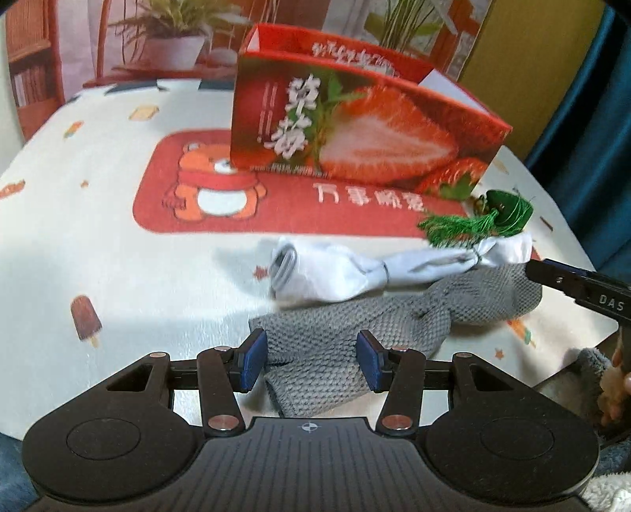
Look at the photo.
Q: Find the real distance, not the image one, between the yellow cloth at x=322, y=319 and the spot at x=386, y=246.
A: I don't see the yellow cloth anywhere in the frame.
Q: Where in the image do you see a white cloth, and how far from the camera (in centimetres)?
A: x=355, y=268, 21.1cm
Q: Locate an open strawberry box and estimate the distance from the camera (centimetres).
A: x=355, y=130, 26.4cm
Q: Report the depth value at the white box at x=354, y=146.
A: I can't spot any white box.
